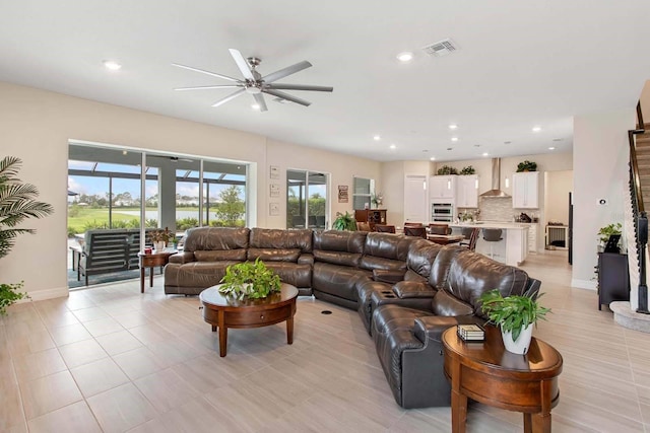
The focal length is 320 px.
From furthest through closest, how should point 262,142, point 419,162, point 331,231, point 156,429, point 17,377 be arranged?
1. point 419,162
2. point 262,142
3. point 331,231
4. point 17,377
5. point 156,429

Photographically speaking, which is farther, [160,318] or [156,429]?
[160,318]

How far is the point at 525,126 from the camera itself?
6.43 meters

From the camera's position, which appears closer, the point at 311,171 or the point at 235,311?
the point at 235,311

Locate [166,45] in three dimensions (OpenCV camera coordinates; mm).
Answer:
(-1643, -1774, 3322)

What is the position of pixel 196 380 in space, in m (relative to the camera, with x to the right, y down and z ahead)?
(-1.03, 1.32, 2.59)

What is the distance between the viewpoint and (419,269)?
12.6 feet

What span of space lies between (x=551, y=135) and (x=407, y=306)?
6.47 m

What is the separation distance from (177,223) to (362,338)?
4.74 m

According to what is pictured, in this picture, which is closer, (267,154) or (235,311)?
(235,311)

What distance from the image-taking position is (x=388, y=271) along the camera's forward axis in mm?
4172

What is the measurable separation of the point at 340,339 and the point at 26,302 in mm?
4510

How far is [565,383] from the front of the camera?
2.60 m

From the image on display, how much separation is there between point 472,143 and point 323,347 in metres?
7.05

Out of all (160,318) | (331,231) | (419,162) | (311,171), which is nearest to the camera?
(160,318)

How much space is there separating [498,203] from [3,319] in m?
11.7

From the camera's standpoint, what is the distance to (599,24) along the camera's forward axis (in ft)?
9.43

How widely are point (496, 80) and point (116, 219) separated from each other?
21.1 ft

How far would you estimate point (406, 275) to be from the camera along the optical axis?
4.01m

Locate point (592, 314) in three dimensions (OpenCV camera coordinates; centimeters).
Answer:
(358, 132, 430)

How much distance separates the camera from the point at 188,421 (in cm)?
211

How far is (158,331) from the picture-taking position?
11.8ft

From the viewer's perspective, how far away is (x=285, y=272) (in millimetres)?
4949
